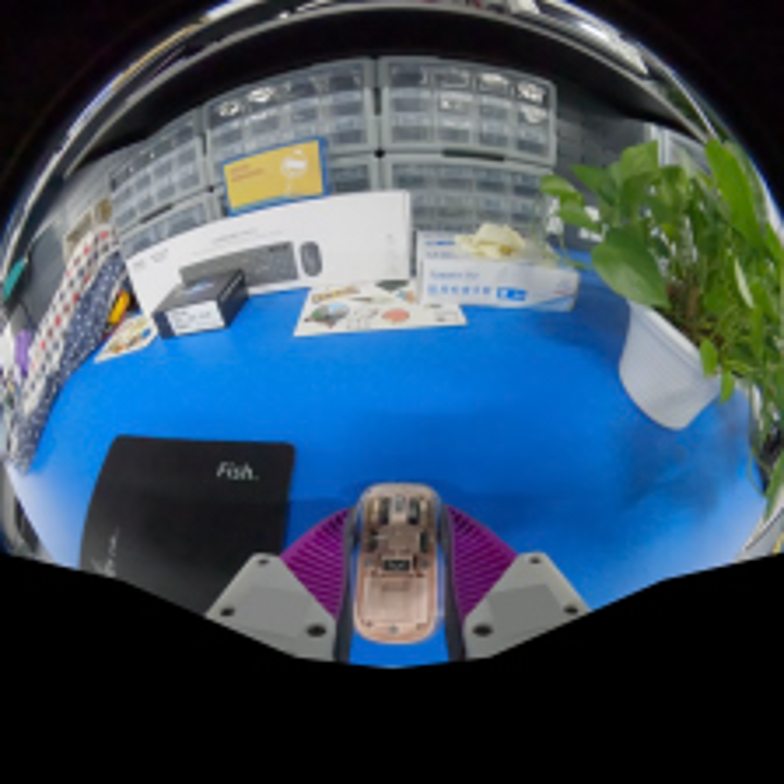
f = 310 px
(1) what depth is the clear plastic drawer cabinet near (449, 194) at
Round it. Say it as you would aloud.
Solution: forty-one centimetres
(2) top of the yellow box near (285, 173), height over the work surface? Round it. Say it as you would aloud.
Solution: twenty-two centimetres
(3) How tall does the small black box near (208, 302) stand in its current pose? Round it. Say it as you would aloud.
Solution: five centimetres
